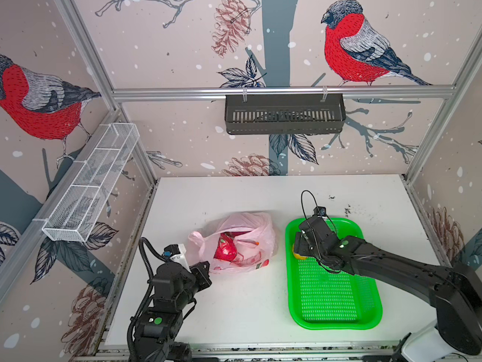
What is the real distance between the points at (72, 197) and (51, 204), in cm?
6.1
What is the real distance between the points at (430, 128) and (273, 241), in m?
0.794
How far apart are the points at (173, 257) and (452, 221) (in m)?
0.968
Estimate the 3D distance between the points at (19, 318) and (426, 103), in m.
1.383
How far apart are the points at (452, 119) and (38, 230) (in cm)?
134.6
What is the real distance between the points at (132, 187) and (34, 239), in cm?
56.5
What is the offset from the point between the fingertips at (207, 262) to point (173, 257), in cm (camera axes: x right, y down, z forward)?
-6.7, -3.9, -10.6
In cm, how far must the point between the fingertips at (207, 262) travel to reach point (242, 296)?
17.7
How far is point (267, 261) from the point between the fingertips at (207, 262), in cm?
18.5
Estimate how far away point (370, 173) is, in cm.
128.0
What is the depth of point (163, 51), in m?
0.883
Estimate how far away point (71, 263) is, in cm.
78.5
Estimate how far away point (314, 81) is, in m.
0.974
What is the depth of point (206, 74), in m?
0.941
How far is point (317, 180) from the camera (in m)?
1.250
